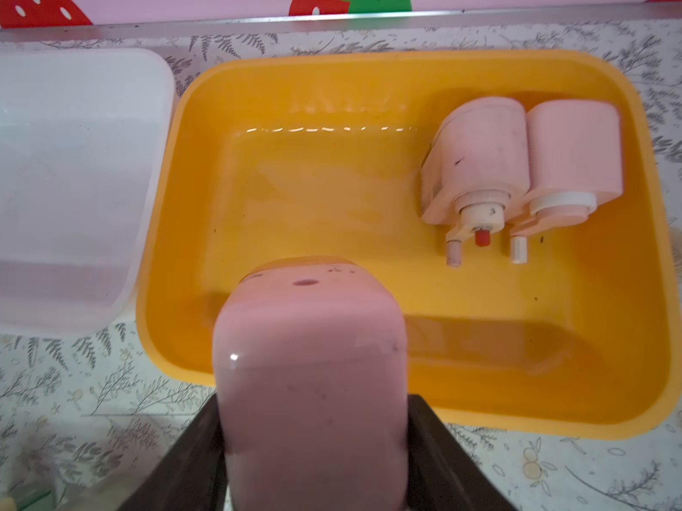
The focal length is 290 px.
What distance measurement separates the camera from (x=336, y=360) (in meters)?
0.07

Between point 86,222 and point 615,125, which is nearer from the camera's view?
point 615,125

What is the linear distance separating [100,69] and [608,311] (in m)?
0.48

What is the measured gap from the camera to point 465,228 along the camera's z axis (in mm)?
216

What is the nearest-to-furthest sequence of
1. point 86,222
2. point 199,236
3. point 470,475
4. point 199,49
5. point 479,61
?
point 470,475 < point 479,61 < point 199,236 < point 86,222 < point 199,49

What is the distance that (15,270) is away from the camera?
0.28m

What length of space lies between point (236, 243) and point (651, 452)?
0.37 meters

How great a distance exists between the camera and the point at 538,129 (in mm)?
213

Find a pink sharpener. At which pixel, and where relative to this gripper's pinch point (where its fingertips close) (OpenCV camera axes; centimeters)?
(310, 376), offset (0.2, -2.1, -2.5)

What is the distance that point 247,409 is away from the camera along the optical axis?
0.225ft

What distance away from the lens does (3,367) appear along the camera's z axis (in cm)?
26.4

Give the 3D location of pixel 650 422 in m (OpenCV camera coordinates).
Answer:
(0.172, 0.087, 0.182)

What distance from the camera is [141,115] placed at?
307mm

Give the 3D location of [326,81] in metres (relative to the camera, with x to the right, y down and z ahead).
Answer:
(-0.014, -0.146, 0.257)

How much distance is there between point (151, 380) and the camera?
0.850ft

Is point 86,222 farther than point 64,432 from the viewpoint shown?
Yes

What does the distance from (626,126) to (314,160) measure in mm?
239

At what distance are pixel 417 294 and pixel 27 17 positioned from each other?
63.1 cm
